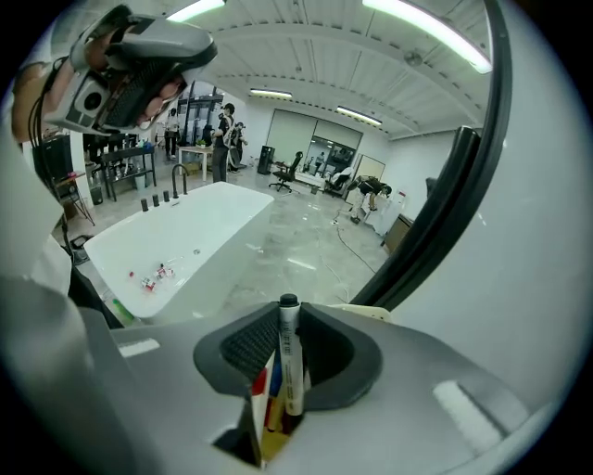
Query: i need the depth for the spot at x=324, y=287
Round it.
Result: 5 feet
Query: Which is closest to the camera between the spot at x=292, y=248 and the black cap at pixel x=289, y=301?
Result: the black cap at pixel x=289, y=301
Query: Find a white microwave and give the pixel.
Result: not in view
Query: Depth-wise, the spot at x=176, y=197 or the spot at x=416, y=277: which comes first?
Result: the spot at x=416, y=277
